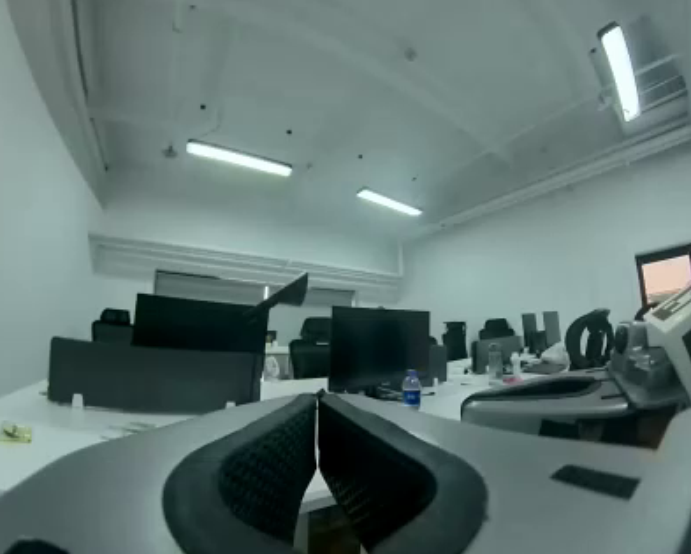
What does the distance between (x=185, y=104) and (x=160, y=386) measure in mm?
3044

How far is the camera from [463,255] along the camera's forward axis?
4290 mm

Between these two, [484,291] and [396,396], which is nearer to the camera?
[396,396]

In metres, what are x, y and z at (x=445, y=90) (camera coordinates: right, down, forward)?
(1.095, -1.932, 2.366)

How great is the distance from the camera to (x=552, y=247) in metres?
3.232

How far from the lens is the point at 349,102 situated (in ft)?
8.599

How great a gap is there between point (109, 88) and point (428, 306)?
5.539 m

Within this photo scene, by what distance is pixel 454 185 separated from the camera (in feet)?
13.889

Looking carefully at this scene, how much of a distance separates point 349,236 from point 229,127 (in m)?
2.733

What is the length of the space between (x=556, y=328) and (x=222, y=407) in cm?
334.2

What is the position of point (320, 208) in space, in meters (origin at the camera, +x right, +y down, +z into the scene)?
(-0.427, -1.222, 4.592)

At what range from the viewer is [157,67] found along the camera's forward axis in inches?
71.40

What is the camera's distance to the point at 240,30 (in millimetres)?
1684

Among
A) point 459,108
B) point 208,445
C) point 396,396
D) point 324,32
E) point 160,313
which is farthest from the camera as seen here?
point 459,108

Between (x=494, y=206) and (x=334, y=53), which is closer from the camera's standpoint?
(x=334, y=53)

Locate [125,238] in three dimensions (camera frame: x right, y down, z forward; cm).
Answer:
(-278.2, -47.4, 269.2)

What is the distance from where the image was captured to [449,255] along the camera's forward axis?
449.9 cm

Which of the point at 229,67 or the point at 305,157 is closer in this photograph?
the point at 229,67

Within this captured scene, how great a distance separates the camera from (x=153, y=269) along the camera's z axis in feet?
10.676

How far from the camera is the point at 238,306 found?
1175mm

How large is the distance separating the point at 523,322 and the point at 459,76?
104.34 inches

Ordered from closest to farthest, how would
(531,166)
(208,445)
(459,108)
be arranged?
(208,445)
(459,108)
(531,166)

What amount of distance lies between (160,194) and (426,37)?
12.564ft
